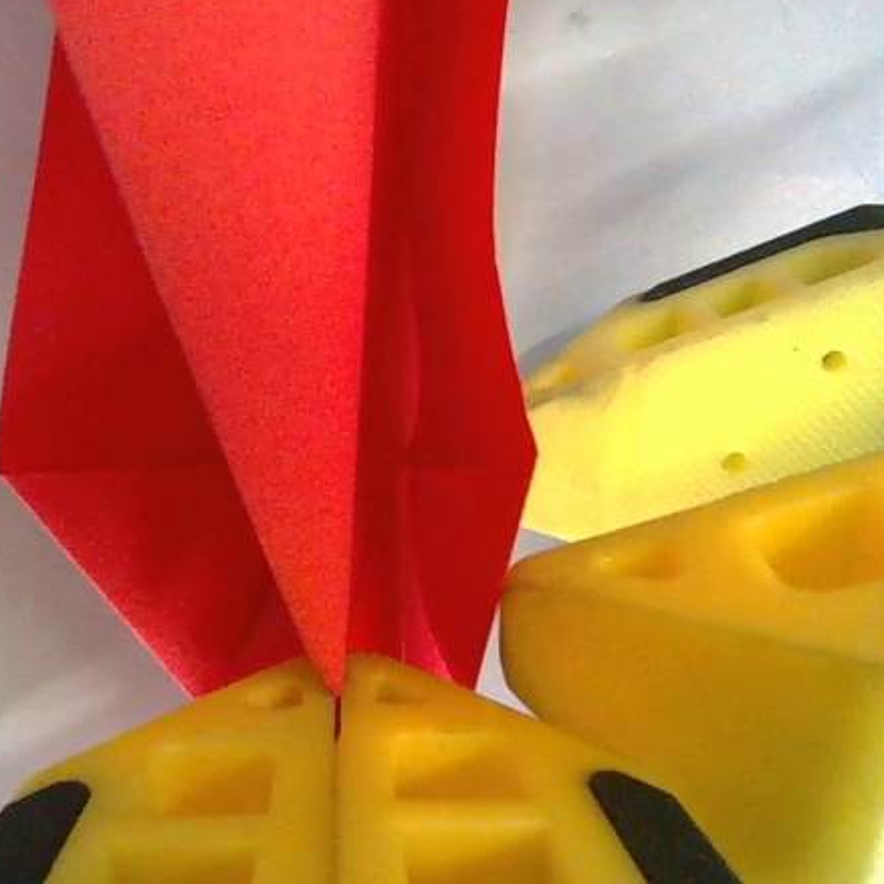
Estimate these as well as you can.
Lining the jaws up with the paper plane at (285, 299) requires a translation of six millimetres to the left and forty-six millimetres up.
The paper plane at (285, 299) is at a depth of eighty millimetres.
